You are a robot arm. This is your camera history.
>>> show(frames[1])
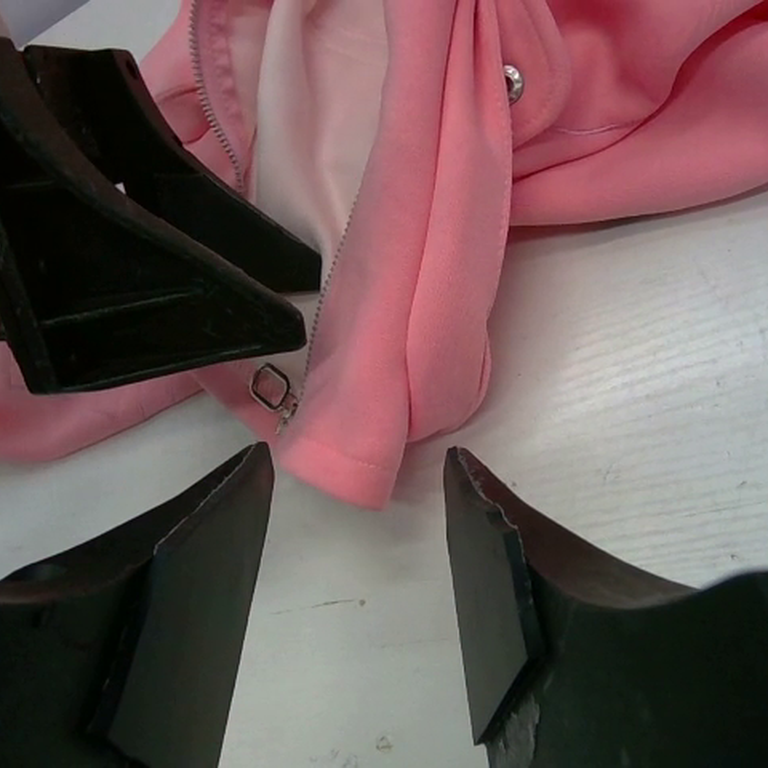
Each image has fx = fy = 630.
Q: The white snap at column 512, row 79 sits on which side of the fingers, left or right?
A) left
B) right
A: B
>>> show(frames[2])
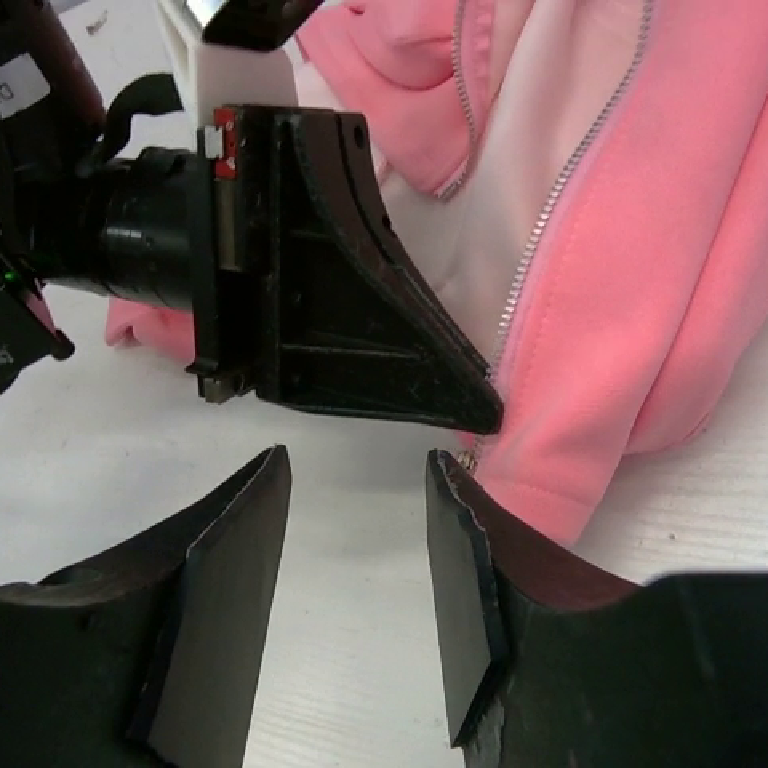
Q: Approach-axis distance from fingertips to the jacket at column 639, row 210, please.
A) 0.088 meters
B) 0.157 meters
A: A
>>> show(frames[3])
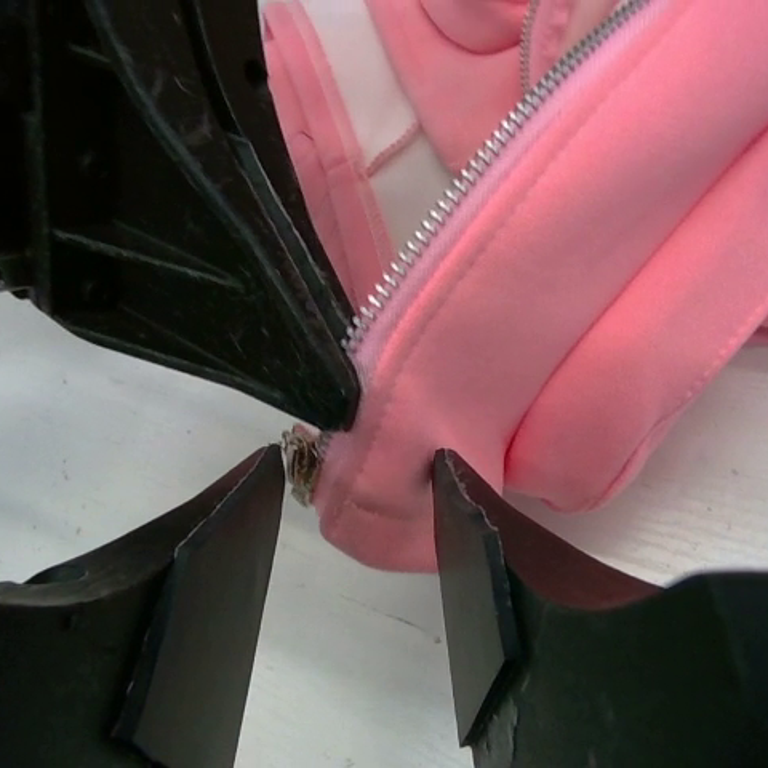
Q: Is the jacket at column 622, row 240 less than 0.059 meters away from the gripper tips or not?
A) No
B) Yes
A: A
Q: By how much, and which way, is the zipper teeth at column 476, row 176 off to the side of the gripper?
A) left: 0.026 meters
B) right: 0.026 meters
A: B
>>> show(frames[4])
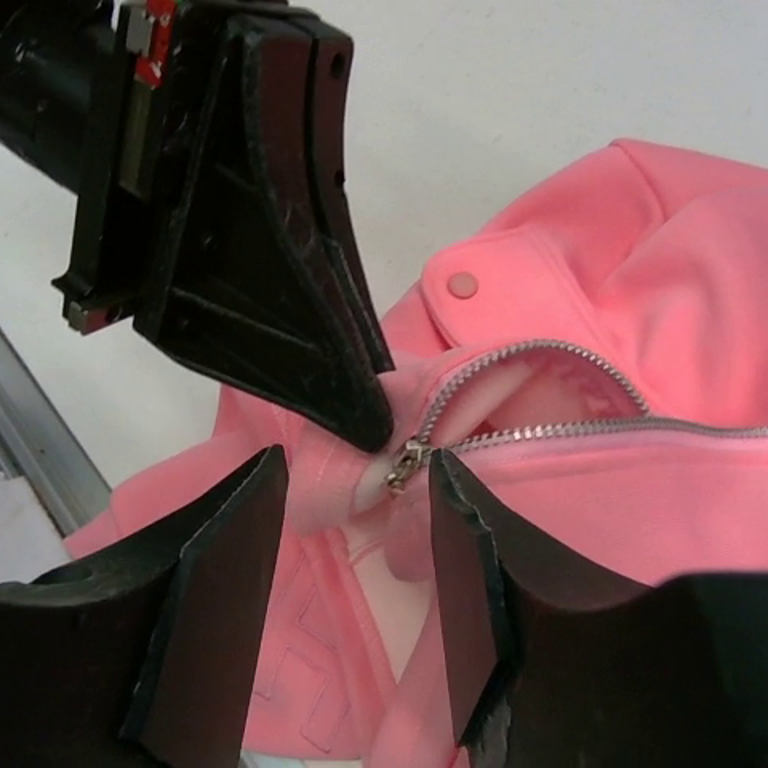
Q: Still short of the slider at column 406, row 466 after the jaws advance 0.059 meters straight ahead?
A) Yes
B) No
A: B
